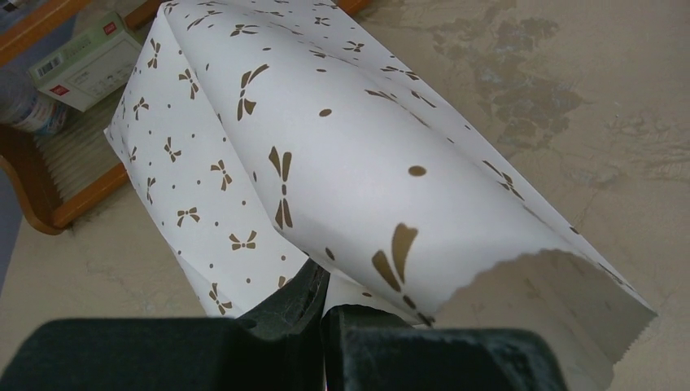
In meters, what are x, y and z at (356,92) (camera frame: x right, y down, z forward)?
(0.002, -0.037, 0.122)

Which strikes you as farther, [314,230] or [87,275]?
[87,275]

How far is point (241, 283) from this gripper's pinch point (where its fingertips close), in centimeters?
9.6

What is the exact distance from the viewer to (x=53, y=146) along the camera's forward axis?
42.6 centimetres

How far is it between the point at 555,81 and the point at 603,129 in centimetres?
6.4

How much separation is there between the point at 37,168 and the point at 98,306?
186 millimetres

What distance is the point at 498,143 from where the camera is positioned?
0.344 m

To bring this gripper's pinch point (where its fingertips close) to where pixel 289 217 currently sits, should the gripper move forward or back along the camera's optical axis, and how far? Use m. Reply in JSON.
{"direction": "back", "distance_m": 0.029}

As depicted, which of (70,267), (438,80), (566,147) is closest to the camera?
(566,147)

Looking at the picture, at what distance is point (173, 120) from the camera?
0.236m

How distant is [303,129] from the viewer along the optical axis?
0.119 meters

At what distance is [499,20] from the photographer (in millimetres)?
371

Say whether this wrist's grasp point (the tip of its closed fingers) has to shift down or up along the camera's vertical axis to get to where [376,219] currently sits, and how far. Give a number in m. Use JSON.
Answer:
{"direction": "up", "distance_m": 0.018}

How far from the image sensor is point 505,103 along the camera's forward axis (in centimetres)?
35.2

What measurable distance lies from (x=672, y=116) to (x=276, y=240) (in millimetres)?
378

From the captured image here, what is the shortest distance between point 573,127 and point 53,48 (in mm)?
532

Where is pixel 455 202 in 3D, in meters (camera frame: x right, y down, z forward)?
(0.027, 0.001, 0.091)

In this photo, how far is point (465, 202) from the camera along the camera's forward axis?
3.56 inches

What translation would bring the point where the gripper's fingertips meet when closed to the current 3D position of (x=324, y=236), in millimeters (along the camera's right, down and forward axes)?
(-1, -12, -39)

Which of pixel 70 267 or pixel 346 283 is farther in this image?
pixel 70 267

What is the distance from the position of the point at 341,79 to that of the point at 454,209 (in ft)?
0.218

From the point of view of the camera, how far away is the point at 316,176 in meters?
0.111

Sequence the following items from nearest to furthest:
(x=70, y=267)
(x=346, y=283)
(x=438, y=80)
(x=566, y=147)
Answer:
(x=346, y=283) → (x=566, y=147) → (x=438, y=80) → (x=70, y=267)

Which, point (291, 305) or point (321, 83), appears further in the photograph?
point (321, 83)

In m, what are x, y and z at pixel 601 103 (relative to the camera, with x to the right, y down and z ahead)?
(0.244, -0.093, 0.336)

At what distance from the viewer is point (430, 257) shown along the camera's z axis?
0.087 metres

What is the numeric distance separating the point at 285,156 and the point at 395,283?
58 mm
